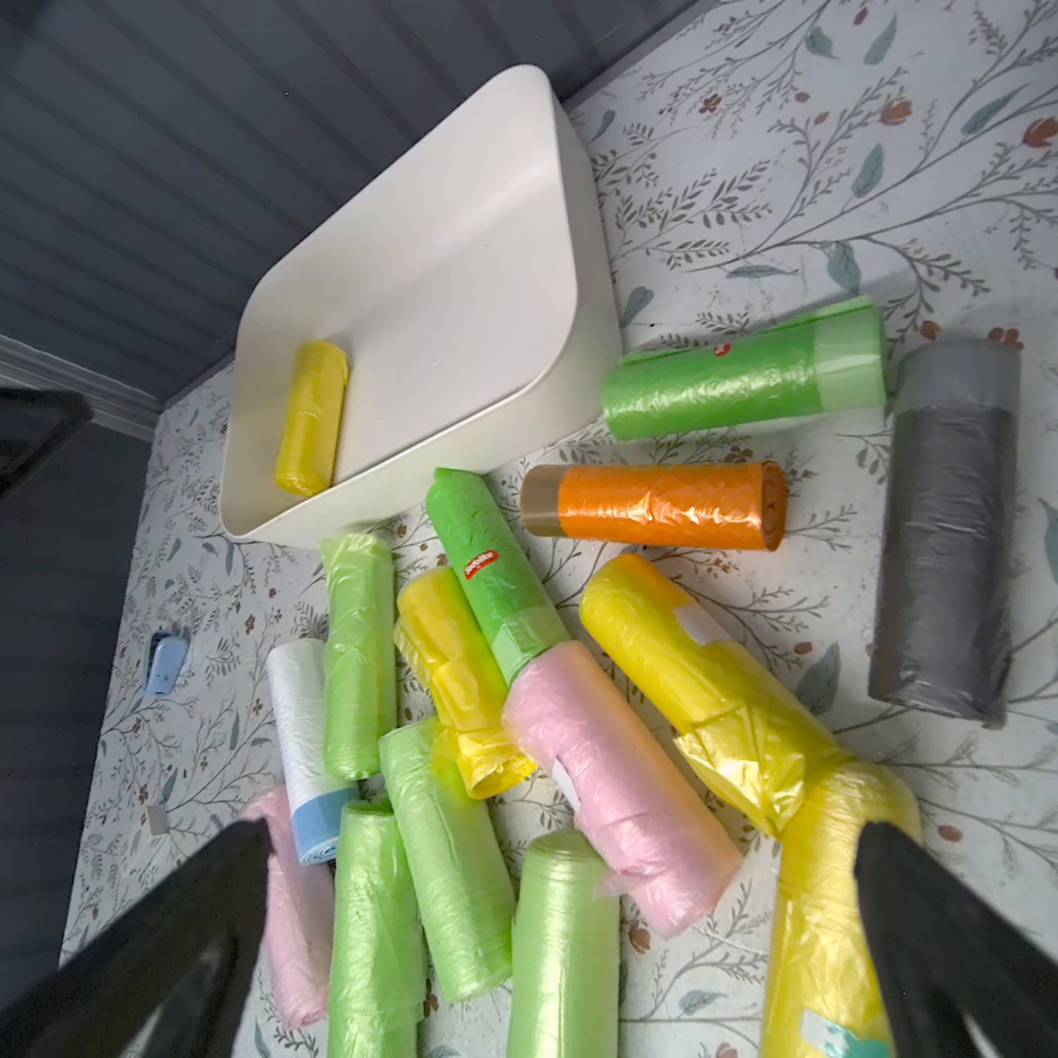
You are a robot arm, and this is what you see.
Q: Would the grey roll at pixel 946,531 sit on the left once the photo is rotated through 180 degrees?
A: yes
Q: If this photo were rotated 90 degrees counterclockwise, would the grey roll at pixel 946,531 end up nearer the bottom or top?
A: top
